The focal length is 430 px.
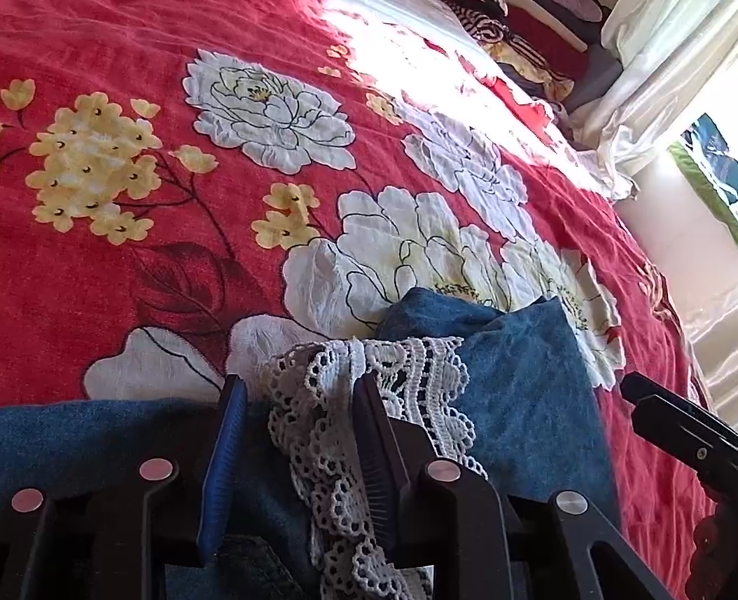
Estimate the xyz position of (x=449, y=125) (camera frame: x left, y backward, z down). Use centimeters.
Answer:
(-8.1, -38.2, -16.3)

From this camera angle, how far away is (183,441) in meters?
0.083

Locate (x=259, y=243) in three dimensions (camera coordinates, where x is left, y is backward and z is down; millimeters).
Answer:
(46, -177, -24)

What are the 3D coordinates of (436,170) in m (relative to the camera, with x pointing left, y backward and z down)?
(-0.049, -0.291, -0.089)

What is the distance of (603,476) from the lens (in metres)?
0.186

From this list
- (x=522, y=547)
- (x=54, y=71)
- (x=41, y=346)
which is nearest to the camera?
(x=522, y=547)

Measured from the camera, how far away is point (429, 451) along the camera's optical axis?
0.091m

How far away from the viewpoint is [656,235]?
154.9 cm

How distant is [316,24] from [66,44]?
303mm

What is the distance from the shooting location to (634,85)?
1352mm

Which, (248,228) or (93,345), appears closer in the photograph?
(93,345)

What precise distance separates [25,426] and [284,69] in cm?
29.2

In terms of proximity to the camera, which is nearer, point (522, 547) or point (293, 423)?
point (522, 547)

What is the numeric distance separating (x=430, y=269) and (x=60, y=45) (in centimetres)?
24.5

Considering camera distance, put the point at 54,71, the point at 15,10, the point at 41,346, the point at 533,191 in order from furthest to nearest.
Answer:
the point at 533,191
the point at 15,10
the point at 54,71
the point at 41,346

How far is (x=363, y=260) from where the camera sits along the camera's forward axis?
0.676 ft

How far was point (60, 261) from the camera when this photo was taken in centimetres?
12.5

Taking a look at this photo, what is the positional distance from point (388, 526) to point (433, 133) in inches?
12.60

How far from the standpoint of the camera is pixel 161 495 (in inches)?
2.57

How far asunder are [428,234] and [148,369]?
175 millimetres

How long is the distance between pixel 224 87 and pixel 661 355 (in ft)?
1.410

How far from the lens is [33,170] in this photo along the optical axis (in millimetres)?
131

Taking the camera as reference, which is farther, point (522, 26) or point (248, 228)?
point (522, 26)
